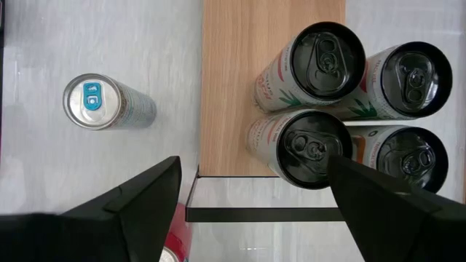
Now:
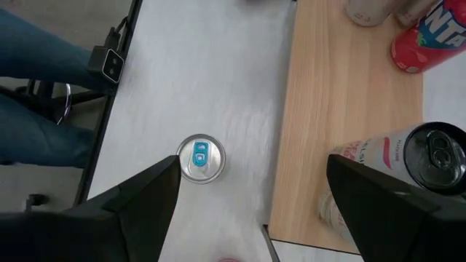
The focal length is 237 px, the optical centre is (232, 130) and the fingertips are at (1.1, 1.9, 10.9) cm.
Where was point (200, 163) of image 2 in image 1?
[93, 107]
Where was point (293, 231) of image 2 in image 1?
[223, 166]
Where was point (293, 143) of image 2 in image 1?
[214, 79]
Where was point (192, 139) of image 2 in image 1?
[81, 81]
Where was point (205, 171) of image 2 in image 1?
[102, 115]
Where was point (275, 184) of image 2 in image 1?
[200, 123]
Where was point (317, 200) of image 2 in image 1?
[243, 132]
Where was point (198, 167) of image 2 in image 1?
[92, 112]
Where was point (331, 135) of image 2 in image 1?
[254, 62]
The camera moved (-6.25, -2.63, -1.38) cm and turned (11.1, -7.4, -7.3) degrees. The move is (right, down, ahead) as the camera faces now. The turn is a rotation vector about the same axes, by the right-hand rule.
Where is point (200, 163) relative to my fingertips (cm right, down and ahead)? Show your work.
Same point in image 1: (93, 107)
Lens distortion: small
Corrected for the turn = (93, 107) rotated by (-11.1, 7.4, 7.3) degrees = (133, 139)
Parallax in x = 133 - 200 = -67 px
Pixels from centre = 133 - 232 = -99 px
Depth = (focal length * move right - pixels from centre * move ahead) / parallax = (237 * (-6.25) - (-99) * (-1.38)) / (-67) = (-1481.25 - 136.62) / (-67) = -1617.87 / (-67) = 24.1 cm
Right of the camera = (x - centre x) * depth / focal length = (200 - 232) * 24.1 / 237 = -3.3 cm
Down from the camera = (y - centre y) * depth / focal length = (163 - 130) * 24.1 / 237 = 3.4 cm
Offset = (right, down, depth) - fingertips = (-3.3, 3.4, 24.1) - (1.1, 1.9, 10.9) = (-4.4, 1.5, 13.2) cm
Between the fingers? no
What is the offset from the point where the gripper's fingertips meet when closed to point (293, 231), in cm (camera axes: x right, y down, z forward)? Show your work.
Same point in image 1: (223, 166)
Lens distortion: small
Corrected for the turn = (223, 166) rotated by (-11.1, 7.4, 7.3) degrees = (246, 216)
Parallax in x = 246 - 293 = -47 px
Pixels from centre = 246 - 232 = 14 px
Depth = (focal length * move right - pixels from centre * move ahead) / parallax = (237 * (-6.25) - 14 * (-1.38)) / (-47) = (-1481.25 - (-19.32)) / (-47) = -1461.93 / (-47) = 31.1 cm
Right of the camera ≈ 8.1 cm
Down from the camera ≈ 13.4 cm
Offset = (right, down, depth) - fingertips = (8.1, 13.4, 31.1) - (1.1, 1.9, 10.9) = (7.0, 11.5, 20.2) cm
Between the fingers? no
